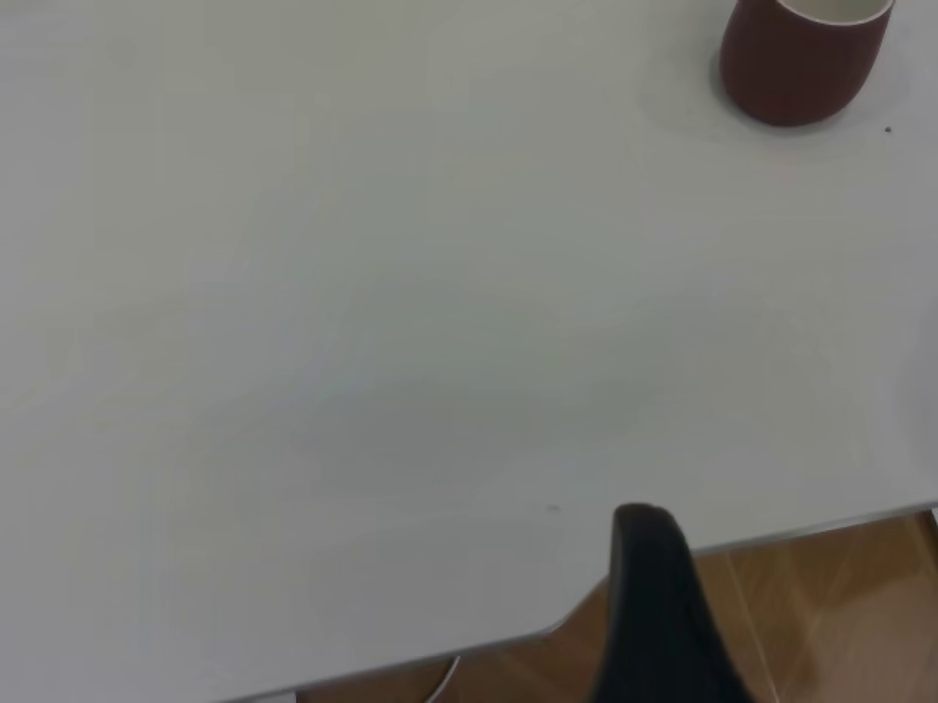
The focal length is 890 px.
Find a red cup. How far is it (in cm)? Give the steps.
Pixel: (798, 57)
Edges: (718, 63), (874, 63)
Span in the image = 874 - 718 = 156 px
True span ≈ 9.6 cm
Distance = focal length × true span / span in the image = 890 × 9.6 / 156 = 54.8 cm
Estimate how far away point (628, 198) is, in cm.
57.4
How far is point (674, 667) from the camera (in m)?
0.086
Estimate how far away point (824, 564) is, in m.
1.350
